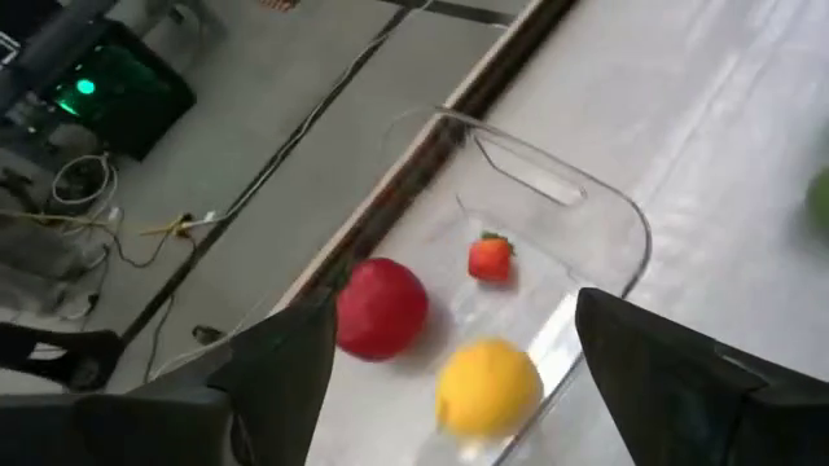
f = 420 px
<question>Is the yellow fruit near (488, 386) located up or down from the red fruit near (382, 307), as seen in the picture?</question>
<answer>down</answer>
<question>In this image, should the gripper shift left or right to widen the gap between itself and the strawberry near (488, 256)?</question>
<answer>left</answer>
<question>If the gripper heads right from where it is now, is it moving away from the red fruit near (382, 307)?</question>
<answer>yes</answer>
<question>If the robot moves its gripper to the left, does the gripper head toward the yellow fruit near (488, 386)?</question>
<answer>no</answer>
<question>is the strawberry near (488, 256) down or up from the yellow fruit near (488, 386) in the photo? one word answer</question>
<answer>up</answer>
